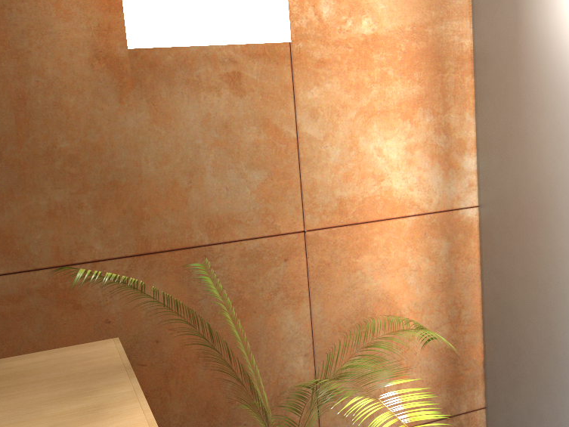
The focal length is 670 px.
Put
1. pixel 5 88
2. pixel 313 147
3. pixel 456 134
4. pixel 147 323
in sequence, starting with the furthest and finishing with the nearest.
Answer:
pixel 456 134 > pixel 313 147 > pixel 147 323 > pixel 5 88

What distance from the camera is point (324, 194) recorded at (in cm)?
262

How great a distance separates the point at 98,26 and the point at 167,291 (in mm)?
949

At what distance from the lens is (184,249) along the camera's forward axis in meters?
2.44

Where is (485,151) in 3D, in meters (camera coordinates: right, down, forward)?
(0.83, -0.26, 2.78)

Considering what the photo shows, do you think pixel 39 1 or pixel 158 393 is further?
pixel 158 393

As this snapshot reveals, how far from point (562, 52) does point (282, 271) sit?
1.27 metres

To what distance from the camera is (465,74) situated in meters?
2.79

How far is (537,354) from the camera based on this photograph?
103 inches

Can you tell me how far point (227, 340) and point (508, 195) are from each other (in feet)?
4.10

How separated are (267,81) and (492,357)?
5.03ft

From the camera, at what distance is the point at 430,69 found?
2.73 m

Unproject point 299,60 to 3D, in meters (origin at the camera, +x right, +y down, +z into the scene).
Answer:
(0.06, -0.57, 2.52)

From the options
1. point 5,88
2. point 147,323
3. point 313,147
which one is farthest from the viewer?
point 313,147

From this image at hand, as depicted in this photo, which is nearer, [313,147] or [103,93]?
[103,93]

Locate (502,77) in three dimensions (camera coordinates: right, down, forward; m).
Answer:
(0.85, -0.53, 2.63)

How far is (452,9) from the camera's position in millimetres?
2732

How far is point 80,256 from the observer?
2.31 metres

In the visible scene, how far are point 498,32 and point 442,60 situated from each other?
24cm

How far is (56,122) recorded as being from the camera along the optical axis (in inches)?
88.3

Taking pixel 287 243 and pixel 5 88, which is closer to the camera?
pixel 5 88

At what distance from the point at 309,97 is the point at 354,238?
1.91 ft

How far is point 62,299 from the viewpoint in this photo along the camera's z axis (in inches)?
90.8
